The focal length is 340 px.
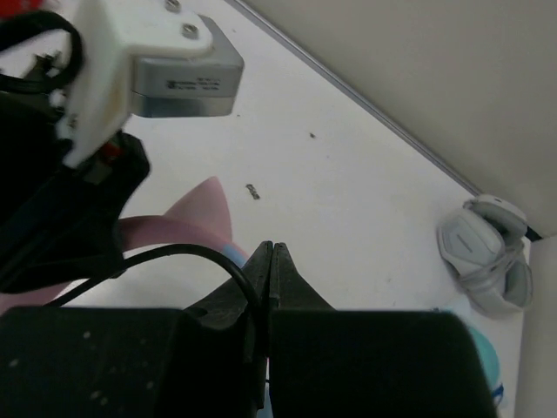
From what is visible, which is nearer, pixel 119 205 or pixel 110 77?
pixel 110 77

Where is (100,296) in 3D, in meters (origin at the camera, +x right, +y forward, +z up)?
(-0.215, 0.391, -0.104)

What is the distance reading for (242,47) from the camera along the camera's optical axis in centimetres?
63.0

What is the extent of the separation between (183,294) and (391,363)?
1.412ft

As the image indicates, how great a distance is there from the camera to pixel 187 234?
21.8cm

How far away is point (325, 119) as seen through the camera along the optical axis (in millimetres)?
640

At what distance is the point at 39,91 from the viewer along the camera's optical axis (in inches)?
5.49

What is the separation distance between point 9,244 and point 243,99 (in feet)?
1.594

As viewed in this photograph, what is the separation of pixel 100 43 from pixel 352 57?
25.36 inches

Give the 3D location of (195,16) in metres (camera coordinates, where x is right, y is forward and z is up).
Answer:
(-0.034, 0.126, 0.070)

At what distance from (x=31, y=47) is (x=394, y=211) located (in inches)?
24.23

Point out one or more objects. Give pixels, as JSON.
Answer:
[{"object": "cable", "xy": [174, 252]}]

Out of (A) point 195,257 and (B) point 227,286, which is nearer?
(B) point 227,286

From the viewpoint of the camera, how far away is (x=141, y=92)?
0.385ft

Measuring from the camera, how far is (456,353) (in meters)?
0.031

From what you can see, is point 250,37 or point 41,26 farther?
point 250,37

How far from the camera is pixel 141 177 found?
15.3 cm

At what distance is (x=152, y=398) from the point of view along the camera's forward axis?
0.029 m
